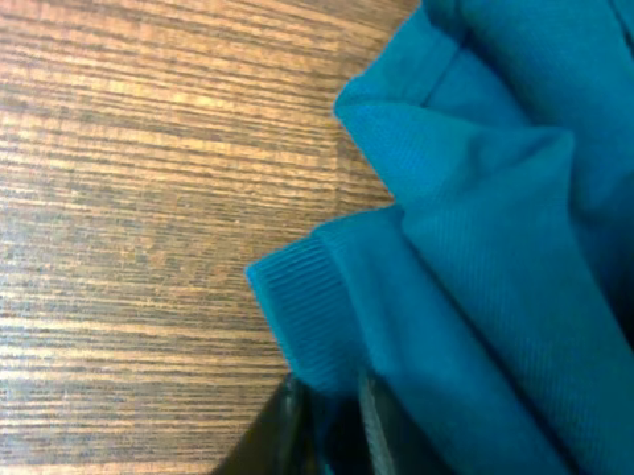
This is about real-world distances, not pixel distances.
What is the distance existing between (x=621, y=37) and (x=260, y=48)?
0.339 ft

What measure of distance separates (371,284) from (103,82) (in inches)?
3.13

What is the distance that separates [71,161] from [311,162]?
2.20 inches

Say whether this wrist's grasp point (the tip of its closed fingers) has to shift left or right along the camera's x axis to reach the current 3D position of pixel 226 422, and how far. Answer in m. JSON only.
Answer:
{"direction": "left", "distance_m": 0.026}

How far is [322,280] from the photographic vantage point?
0.092m

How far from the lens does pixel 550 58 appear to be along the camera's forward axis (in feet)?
0.352

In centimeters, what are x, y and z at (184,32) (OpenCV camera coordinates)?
(-3.4, -5.3, 11.2)

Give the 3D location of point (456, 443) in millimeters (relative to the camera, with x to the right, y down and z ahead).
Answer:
(28, 42, 84)

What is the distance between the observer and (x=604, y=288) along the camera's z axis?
107 mm

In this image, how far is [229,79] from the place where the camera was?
11.2 cm

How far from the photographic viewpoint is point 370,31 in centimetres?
12.6

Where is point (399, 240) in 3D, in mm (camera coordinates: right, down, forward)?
(19, 1, 96)

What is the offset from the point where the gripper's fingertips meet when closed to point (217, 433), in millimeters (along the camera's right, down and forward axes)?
(-28, 9, 2)

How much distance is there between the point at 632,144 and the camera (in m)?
0.107

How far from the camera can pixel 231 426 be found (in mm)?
98

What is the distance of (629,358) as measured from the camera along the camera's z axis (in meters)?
0.092

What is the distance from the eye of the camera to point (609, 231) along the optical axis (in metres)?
0.107

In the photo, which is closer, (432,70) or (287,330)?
(287,330)

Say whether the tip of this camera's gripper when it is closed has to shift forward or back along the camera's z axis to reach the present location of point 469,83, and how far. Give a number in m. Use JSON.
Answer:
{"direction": "forward", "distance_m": 0.022}

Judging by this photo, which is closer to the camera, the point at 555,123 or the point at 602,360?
the point at 602,360

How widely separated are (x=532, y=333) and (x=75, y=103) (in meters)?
0.115

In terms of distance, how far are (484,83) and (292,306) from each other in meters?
0.082

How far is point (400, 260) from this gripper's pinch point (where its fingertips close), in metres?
0.032

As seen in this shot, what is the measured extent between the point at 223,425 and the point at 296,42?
0.100 meters
